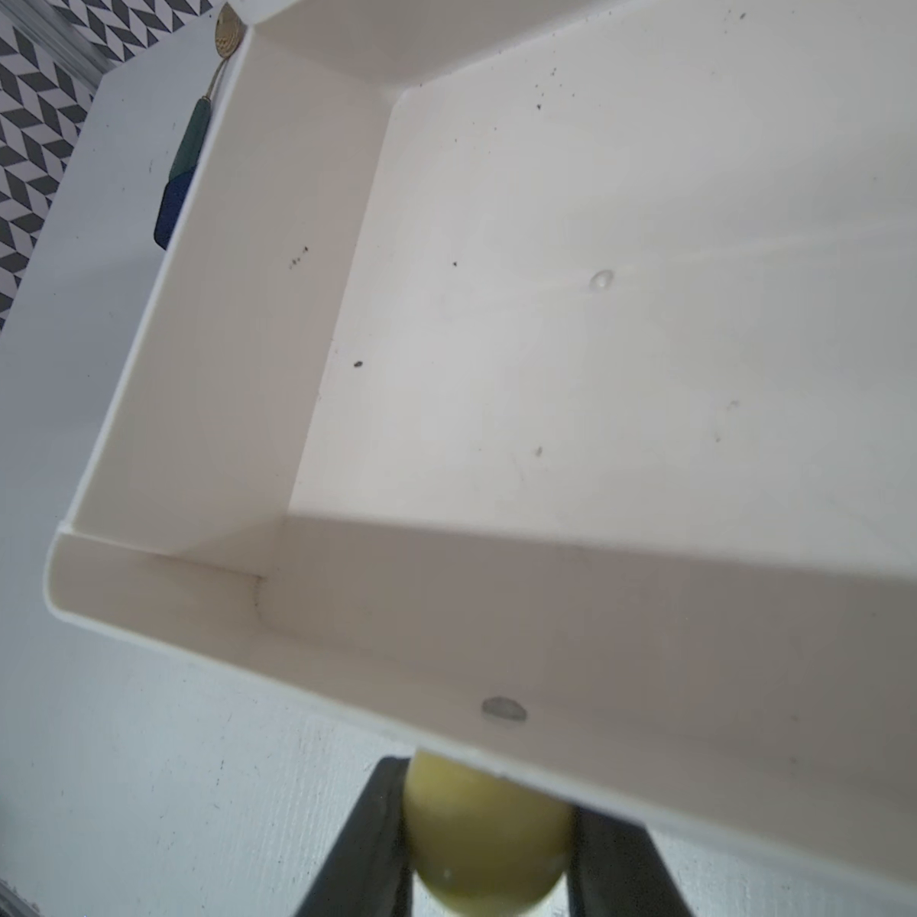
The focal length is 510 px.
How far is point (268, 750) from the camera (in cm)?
24.0
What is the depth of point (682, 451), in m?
0.11
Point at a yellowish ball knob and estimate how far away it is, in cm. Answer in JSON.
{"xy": [490, 835], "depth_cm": 7.7}
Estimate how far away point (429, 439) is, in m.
0.14
